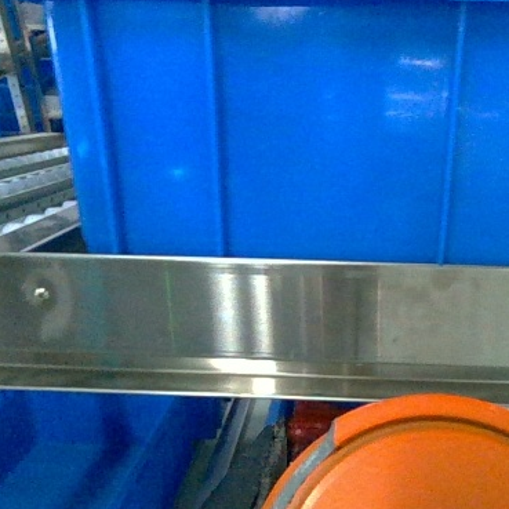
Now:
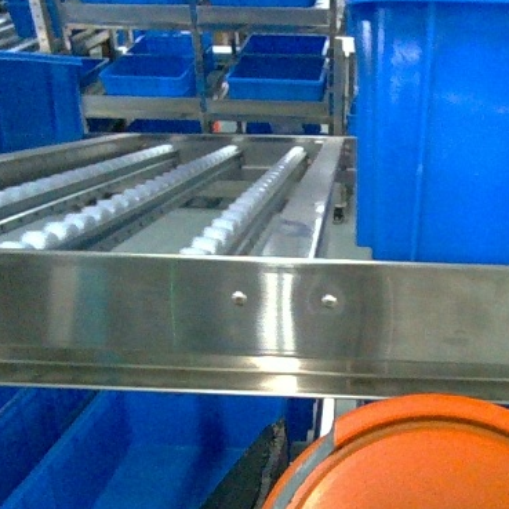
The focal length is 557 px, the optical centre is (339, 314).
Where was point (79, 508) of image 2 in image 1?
out of view
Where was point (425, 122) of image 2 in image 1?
[102, 114]
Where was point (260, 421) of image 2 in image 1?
[162, 420]
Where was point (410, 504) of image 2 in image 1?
moved
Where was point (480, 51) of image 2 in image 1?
[141, 43]
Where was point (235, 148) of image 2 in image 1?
hidden
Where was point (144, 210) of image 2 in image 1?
[3, 208]
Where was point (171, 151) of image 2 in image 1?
hidden
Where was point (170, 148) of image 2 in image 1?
hidden
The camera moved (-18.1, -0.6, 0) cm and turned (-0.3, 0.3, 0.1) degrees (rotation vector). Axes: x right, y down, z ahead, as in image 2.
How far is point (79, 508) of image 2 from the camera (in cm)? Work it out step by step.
Match in image 1: out of view, so can't triangulate
Depth: about 83.5 cm
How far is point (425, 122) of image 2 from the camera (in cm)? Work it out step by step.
Match in image 1: (102, 114)
Lens distortion: small
With the camera's turn undone = (102, 114) rotated by (0.3, -0.3, -0.1) degrees = (98, 111)
Disparity in x = 98 - 425 = -327 px
Pixels from centre = 98 - 339 = -241 px
Depth = (focal length * move right - pixels from centre * move ahead) / disparity = (557 * (-18.1) - (-241) * 0) / (-327) = (-10081.7 - 0) / (-327) = -10081.7 / (-327) = 30.8 cm
